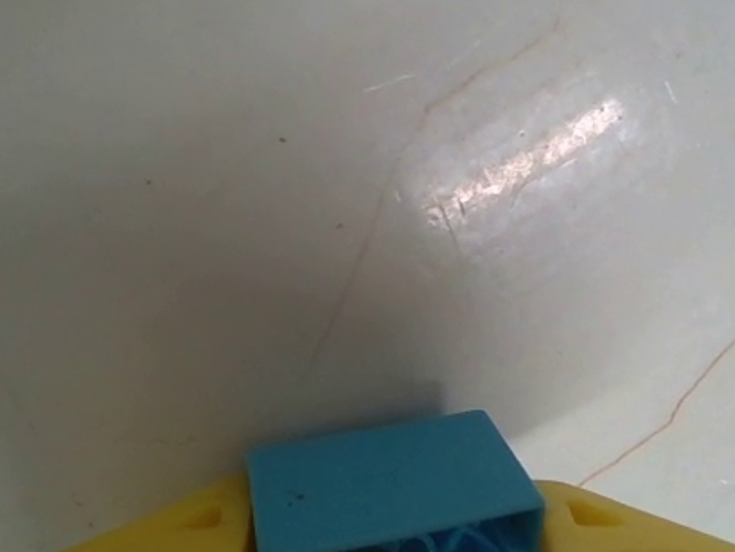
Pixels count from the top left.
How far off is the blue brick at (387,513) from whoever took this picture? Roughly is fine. 8 centimeters.
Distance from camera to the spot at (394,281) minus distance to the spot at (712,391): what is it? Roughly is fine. Estimated -2 centimeters.
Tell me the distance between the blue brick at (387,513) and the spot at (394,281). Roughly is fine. 3 centimeters or so.
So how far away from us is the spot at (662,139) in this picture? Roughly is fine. It's about 9 centimeters away.
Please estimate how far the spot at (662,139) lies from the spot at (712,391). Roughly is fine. About 5 centimeters, straight-line.
